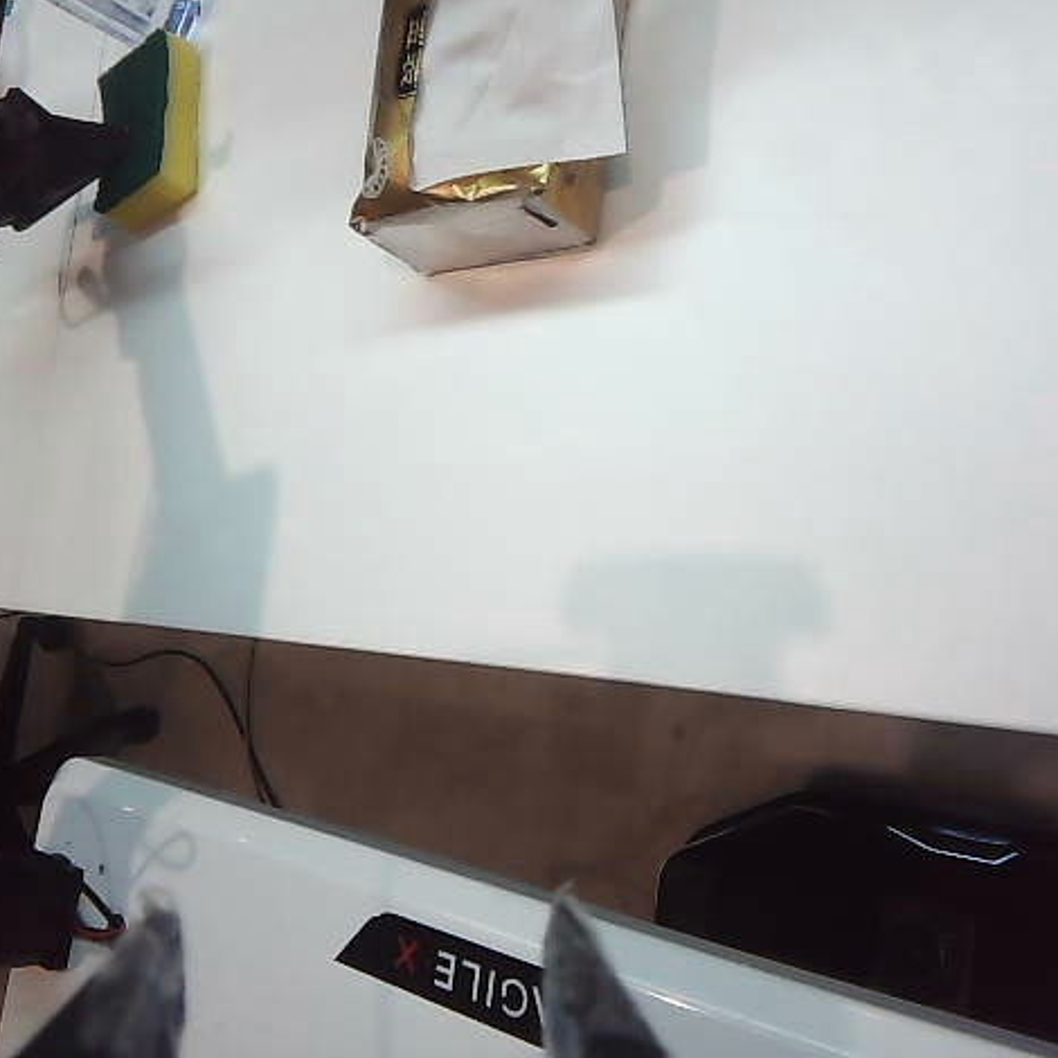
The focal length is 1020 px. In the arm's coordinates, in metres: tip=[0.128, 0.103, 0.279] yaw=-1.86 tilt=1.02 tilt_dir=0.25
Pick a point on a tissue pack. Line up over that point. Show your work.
Tissue pack: pixel (500, 212)
Spot straight below the gripper: (1046, 846)
Gap right in the picture ≈ -0.154 m
Gap up in the picture ≈ 0.235 m
Picture right, in the arm's axes = (cos(yaw), sin(yaw)) = (cos(-1.86), sin(-1.86)) = (-0.285, -0.958)
Picture up, in the arm's axes = (-sin(yaw), cos(yaw)) = (0.958, -0.285)
Move = gap right × picture right + gap up × picture up = -0.154 × (-0.285, -0.958) + 0.235 × (0.958, -0.285) = (0.269, 0.081) m
New position = tip + move = (0.128, 0.103) + (0.269, 0.081) = (0.397, 0.184) m
Length of the move = √(0.269² + 0.081²) = 0.281 m
Lined up before moving (within 0.02 m)? 0.281 ≥ 0.02, so no
